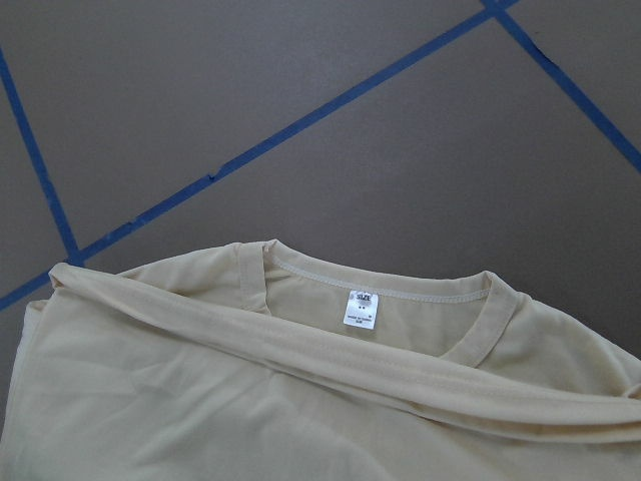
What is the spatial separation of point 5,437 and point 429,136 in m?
0.382

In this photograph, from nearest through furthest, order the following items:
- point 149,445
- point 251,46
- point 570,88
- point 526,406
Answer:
point 526,406 → point 149,445 → point 570,88 → point 251,46

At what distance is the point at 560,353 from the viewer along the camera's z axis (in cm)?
29.1

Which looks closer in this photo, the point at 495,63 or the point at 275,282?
the point at 275,282

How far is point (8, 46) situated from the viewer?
0.460 metres

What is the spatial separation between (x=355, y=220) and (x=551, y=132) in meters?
0.156

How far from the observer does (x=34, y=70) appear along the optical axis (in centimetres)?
44.3

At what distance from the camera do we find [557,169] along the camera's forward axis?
1.074 feet

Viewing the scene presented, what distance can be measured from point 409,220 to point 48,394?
291 millimetres

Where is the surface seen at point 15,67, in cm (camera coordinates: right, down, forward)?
(-29.9, -16.7, 44.9)

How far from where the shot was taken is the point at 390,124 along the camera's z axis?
361mm

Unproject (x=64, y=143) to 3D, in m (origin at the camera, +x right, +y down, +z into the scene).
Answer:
(-0.225, -0.083, 0.405)

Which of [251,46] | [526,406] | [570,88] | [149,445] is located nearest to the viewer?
[526,406]

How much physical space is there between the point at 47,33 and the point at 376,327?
0.429 meters

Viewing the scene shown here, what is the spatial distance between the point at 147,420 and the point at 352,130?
259mm

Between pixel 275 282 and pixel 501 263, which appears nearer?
pixel 501 263

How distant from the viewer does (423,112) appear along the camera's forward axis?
0.359m

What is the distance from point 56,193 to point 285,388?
10.04 inches

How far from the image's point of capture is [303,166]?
1.185 ft

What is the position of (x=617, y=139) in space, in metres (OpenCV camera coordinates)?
(0.209, -0.070, 0.327)

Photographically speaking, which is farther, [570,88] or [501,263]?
[570,88]

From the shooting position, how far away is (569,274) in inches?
12.01

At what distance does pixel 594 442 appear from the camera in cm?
27.0
